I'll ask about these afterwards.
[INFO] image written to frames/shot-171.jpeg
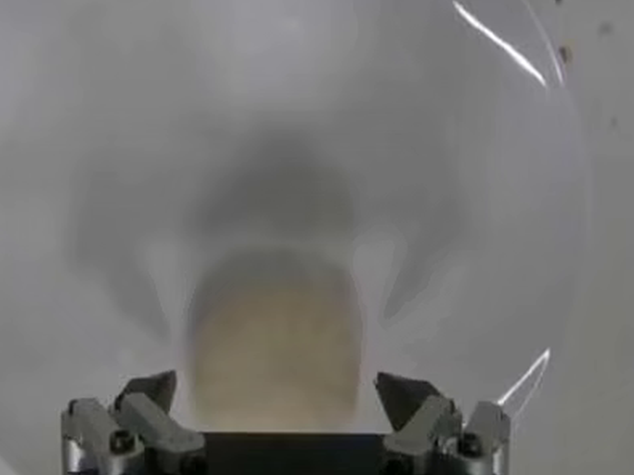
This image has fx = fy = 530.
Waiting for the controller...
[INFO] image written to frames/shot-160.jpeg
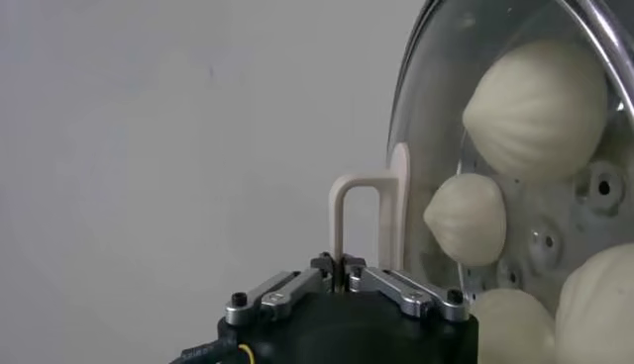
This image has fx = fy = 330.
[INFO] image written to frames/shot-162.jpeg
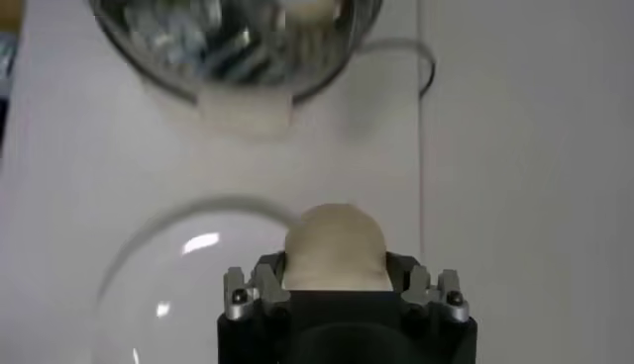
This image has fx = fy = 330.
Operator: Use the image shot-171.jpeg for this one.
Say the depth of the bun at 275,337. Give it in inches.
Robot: About 10.0in.
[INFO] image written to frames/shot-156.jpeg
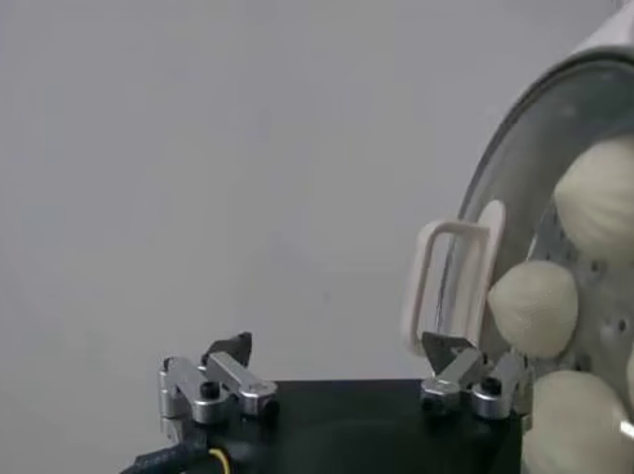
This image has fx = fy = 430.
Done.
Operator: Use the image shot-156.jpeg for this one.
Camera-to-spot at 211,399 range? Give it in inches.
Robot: About 6.1in.
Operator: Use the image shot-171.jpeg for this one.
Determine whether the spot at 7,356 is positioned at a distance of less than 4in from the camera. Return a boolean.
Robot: False
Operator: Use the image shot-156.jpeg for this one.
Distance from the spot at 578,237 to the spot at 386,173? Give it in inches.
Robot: About 13.5in.
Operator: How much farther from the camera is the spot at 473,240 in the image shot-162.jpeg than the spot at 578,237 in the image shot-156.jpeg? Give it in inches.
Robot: 12.9in.
